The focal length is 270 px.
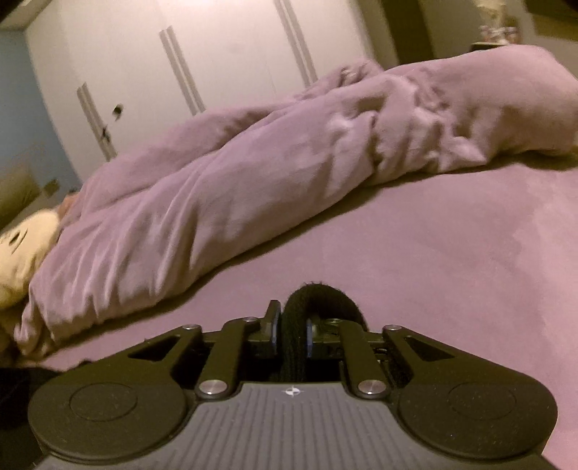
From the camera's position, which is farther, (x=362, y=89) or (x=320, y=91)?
(x=320, y=91)

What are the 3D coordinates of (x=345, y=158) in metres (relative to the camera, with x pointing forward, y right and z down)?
(0.341, 0.069, -0.115)

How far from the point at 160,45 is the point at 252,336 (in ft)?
6.673

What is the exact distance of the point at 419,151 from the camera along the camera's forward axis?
1.124ft

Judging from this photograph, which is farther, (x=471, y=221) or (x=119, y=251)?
(x=119, y=251)

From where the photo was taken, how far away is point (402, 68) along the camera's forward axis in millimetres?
402

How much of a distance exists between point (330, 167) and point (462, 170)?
209mm

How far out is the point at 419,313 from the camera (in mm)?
208

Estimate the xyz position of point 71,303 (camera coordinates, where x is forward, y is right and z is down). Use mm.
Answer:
(315, -354, 93)

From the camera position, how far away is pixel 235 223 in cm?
33.4

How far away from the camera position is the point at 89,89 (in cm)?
133.3

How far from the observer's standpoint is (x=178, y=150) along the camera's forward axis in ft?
1.874

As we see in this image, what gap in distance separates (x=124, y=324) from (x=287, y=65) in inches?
69.07

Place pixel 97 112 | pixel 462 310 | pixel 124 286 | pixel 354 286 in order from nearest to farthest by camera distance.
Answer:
pixel 462 310, pixel 354 286, pixel 124 286, pixel 97 112

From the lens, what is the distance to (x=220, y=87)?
60.59 inches

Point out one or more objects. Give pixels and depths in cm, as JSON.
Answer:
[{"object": "sheet", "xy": [452, 253], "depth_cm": 24.1}, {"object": "rumpled purple duvet", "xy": [235, 192], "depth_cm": 32.8}]

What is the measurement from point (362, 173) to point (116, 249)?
14.67 inches

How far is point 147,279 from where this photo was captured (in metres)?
0.331
